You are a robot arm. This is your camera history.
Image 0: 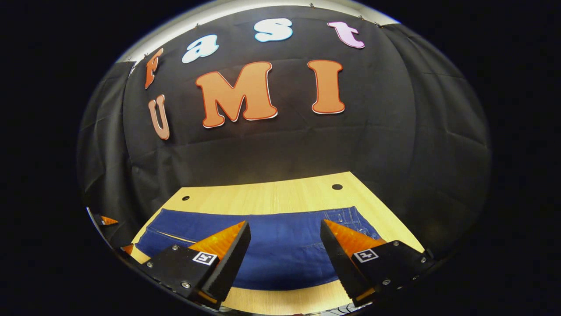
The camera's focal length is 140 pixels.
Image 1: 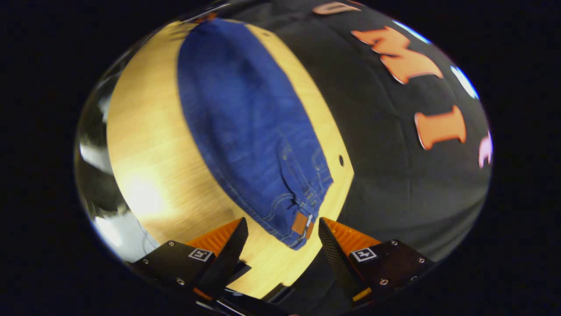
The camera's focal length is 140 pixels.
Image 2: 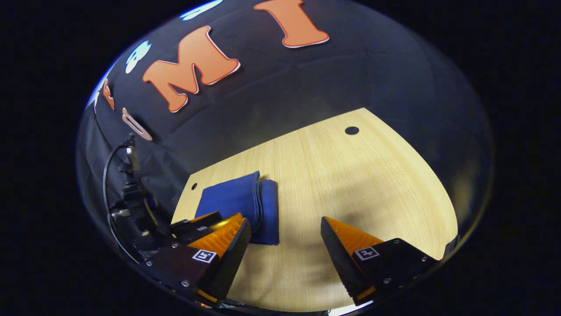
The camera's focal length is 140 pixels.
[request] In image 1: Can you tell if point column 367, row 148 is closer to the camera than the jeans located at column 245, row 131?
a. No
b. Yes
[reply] a
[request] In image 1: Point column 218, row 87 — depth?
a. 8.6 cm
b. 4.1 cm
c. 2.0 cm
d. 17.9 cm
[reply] d
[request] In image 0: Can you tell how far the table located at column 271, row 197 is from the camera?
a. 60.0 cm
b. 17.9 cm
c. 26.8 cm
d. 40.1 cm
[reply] a
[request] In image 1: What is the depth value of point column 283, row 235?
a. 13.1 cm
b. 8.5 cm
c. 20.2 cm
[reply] c
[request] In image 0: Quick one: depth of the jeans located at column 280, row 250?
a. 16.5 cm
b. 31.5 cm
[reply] b
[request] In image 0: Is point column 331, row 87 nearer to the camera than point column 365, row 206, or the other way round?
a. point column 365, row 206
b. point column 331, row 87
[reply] a
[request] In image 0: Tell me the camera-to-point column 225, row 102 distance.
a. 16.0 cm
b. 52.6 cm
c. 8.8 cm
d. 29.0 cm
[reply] b
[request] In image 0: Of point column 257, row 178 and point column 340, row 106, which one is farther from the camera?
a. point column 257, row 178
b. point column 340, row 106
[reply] a
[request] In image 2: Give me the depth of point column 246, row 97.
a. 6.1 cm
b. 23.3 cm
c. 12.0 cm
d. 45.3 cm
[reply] d
